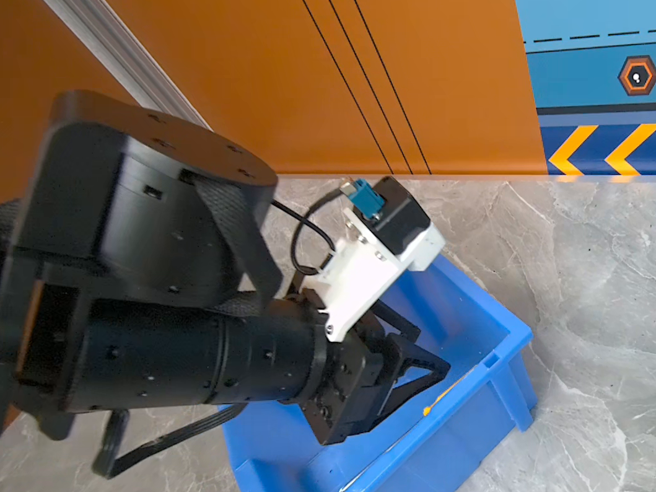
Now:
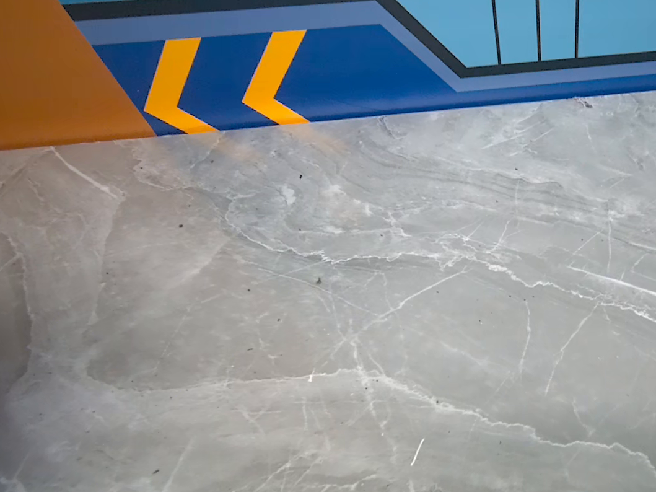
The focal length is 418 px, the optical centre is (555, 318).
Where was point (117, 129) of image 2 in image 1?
[529, 167]
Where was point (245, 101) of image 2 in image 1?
[607, 160]
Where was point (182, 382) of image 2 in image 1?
[613, 344]
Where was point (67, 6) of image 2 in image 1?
[538, 108]
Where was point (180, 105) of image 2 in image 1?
[569, 158]
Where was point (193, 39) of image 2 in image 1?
[593, 126]
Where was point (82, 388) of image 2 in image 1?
[567, 335]
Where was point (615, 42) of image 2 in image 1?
out of view
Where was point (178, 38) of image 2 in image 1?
[585, 125]
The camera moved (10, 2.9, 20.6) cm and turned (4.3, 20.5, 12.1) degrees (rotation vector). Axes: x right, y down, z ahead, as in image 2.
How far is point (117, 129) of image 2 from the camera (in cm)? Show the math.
Match in image 1: (529, 167)
Lens distortion: small, but non-square pixels can throw off triangulation
Depth ≈ 37.8 cm
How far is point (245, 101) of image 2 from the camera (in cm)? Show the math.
Match in image 1: (607, 160)
Lens distortion: small, but non-square pixels can throw off triangulation
Depth ≈ 37.6 cm
